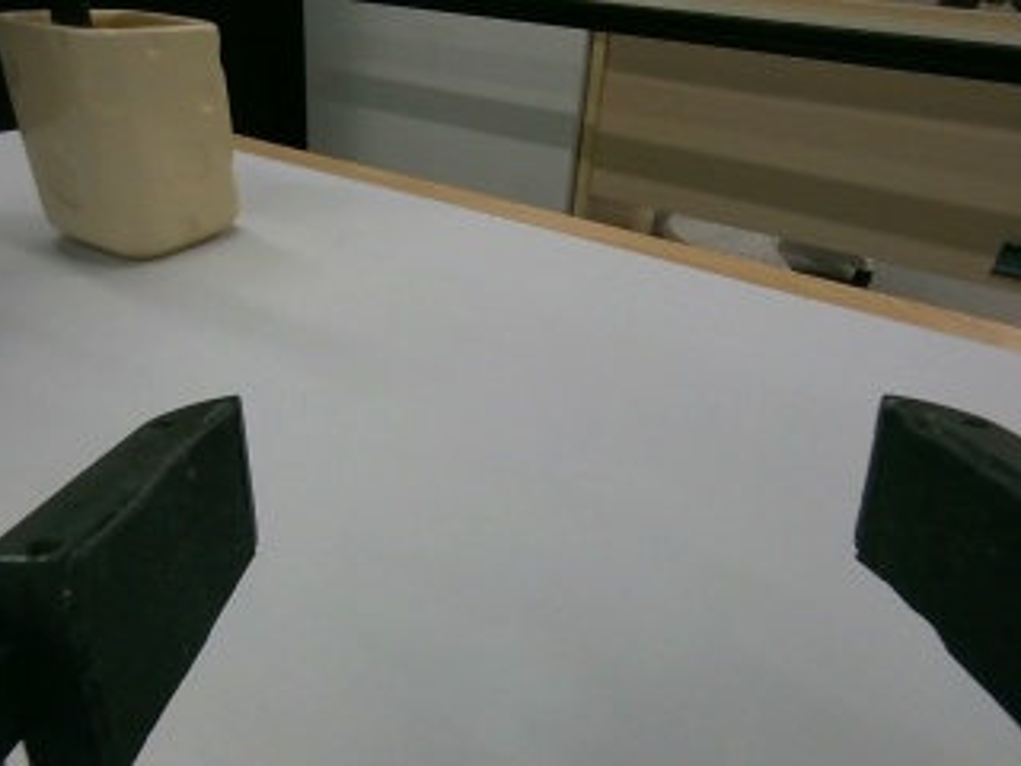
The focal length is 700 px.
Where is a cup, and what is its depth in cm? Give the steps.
Pixel: (126, 129)
Opposite edges: (24, 142), (229, 113)
Apparent size = √((229 - 24)² + (142 - 113)²) = 207 px
Physical size ≈ 10.1 cm
Depth = focal length × physical size / apparent size = 700 × 10.1 / 207 = 34.2 cm
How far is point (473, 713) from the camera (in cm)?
16.0
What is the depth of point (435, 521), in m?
0.213
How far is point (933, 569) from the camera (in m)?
0.083
